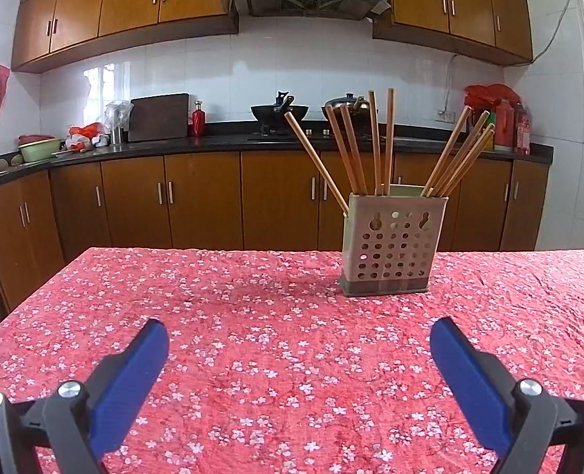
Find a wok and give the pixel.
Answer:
[280,110]

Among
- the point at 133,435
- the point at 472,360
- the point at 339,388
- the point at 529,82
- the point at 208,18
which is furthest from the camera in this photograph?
the point at 529,82

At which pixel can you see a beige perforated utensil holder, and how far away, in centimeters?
[393, 245], 39.6 centimeters

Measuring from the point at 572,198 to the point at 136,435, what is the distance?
217.5cm

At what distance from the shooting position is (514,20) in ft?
4.41

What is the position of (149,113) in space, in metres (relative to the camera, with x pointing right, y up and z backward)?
(-0.915, 0.785, -1.773)

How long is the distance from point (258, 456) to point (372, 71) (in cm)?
211.3

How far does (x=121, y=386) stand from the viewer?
74 mm

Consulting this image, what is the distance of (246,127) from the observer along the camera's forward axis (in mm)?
1895

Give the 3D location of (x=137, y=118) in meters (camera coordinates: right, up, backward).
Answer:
(-1.001, 0.763, -1.772)

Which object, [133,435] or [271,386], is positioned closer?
[133,435]

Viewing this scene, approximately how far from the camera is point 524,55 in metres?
1.44

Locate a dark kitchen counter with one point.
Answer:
[147, 149]

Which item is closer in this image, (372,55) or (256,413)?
(256,413)

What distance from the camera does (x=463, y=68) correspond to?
5.909 ft

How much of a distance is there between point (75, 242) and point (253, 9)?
67.65 inches

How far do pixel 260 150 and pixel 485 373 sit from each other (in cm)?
143.6

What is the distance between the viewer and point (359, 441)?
8.07 inches

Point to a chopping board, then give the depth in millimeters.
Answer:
(159, 116), 1785 millimeters

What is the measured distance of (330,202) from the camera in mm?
1532

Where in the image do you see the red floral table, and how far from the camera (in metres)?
[250,362], 0.294 metres

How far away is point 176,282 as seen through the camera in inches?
17.45
